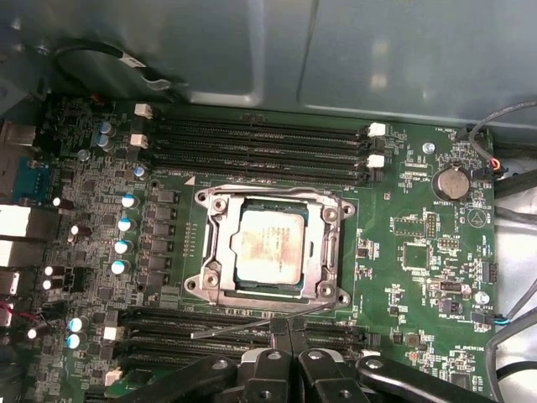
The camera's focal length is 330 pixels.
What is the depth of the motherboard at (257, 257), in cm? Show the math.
Actual size ≈ 28.5 cm
Endpoints: (43, 248), (495, 268)
Apparent size = √((495 − 43)² + (268 − 248)²) = 452 px
Depth = focal length × actual size ÷ apparent size = 330 × 28.5 ÷ 452 = 20.8 cm
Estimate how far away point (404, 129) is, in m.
0.223
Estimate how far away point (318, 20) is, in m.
0.139
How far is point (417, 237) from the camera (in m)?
0.212
